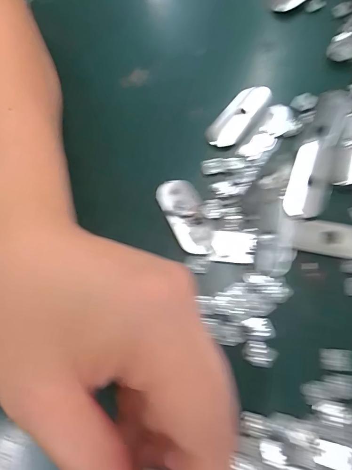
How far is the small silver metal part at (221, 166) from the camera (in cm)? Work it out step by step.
Edges: (201, 168), (246, 162)
Physical size ≈ 2.8 cm
Size in the image = √((246 − 201)² + (168 − 162)²) = 45 px
Focal length ≈ 340 px
Depth = focal length × physical size / size in the image = 340 × 2.8 / 45 = 21.2 cm
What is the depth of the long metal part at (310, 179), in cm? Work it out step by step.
Edges: (318, 140), (296, 218)
Physical size ≈ 4.8 cm
Size in the image = √((318 − 296)² + (218 − 140)²) = 81 px
Depth = focal length × physical size / size in the image = 340 × 4.8 / 81 = 20.1 cm
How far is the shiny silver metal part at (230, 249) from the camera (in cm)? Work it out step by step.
Edges: (211, 245), (255, 245)
Physical size ≈ 2.5 cm
Size in the image = 255 − 211 = 44 px
Depth = focal length × physical size / size in the image = 340 × 2.5 / 44 = 19.3 cm
